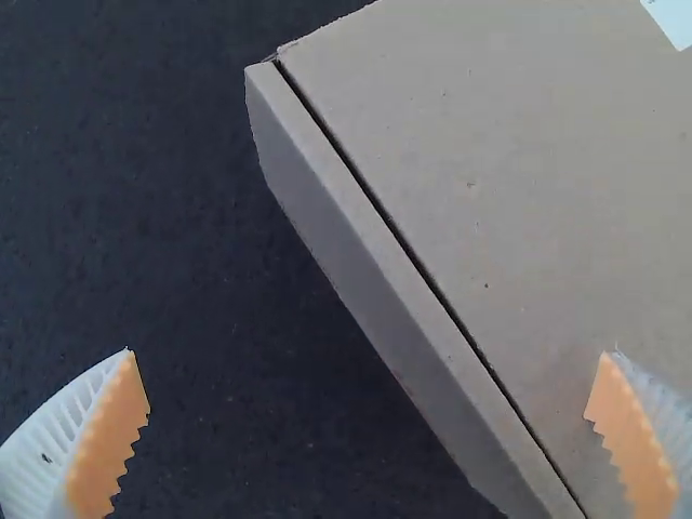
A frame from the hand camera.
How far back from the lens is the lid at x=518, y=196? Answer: 12.3 centimeters
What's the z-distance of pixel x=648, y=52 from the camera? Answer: 13.4 centimeters
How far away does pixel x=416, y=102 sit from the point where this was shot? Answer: 12.1 centimeters
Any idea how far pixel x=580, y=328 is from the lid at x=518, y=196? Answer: 3.2 centimeters
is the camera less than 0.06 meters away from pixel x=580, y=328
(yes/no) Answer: no
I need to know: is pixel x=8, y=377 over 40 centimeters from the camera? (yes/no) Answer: no
